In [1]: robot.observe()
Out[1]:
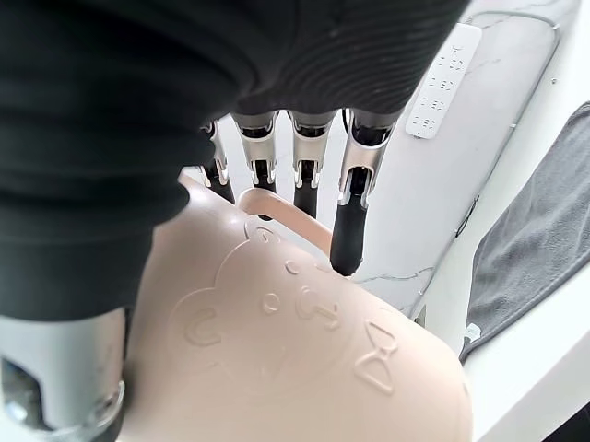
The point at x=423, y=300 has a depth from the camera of 0.784 meters.
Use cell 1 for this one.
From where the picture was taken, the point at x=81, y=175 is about 0.043 meters away.
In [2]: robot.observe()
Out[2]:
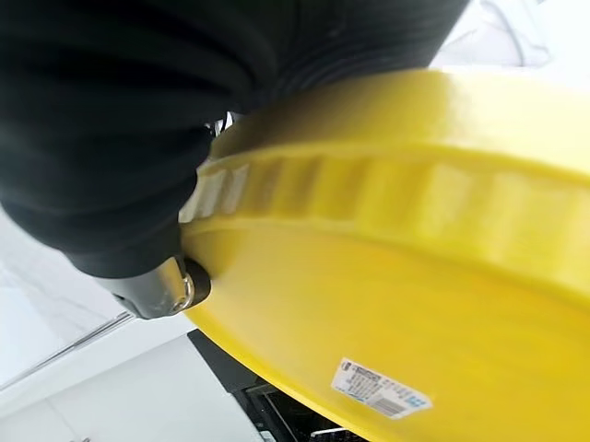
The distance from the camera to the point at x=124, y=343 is 0.332 meters.
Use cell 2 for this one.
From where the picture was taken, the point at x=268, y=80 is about 0.061 meters away.
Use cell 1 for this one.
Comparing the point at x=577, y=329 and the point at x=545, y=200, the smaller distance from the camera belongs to the point at x=577, y=329.
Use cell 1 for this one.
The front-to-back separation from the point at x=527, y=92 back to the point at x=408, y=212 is 0.189 meters.
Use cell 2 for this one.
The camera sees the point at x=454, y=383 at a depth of 0.117 meters.
